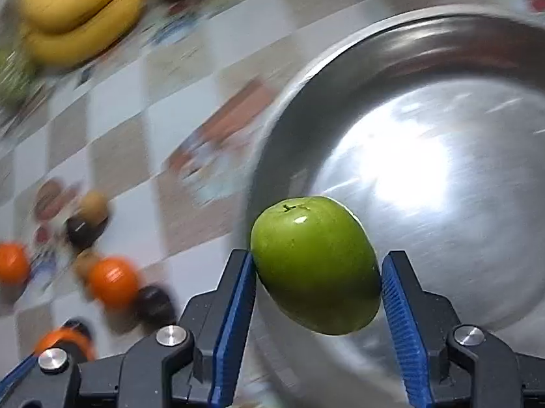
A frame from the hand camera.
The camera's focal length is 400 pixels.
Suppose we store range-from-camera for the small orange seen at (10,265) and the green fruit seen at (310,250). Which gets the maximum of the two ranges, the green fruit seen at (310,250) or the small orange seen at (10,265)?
the small orange
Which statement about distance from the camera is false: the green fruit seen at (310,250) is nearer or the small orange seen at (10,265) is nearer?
the small orange is nearer
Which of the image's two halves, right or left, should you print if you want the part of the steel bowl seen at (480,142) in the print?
right
